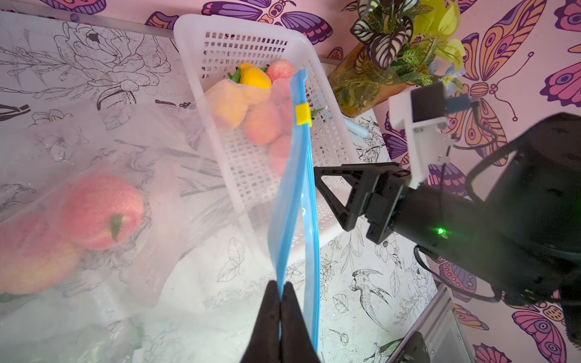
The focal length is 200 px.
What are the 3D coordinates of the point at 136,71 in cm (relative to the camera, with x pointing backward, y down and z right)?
(-32.8, -16.1, -23.3)

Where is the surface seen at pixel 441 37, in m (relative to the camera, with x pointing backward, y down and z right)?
(-0.403, -0.260, 0.318)

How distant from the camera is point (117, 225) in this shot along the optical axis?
0.269 m

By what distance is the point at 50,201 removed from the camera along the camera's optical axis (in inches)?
9.53

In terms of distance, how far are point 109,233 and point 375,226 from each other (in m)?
0.322

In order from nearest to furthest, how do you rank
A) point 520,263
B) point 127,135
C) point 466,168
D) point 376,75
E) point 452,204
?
point 520,263
point 452,204
point 127,135
point 376,75
point 466,168

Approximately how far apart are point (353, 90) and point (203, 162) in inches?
17.24

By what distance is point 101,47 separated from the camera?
0.310m

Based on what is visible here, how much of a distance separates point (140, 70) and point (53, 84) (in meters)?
0.107

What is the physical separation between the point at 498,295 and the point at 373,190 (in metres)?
0.121

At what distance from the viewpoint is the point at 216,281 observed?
1.027 feet

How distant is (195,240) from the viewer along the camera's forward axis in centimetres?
31.2

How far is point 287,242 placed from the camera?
92 mm

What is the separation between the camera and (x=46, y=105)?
26.1 centimetres

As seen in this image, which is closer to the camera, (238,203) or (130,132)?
(238,203)

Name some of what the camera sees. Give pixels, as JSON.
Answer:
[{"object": "clear zip-top bag", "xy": [164, 164]}]

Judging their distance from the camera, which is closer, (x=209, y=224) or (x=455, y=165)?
(x=209, y=224)

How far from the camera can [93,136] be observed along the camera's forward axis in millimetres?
278
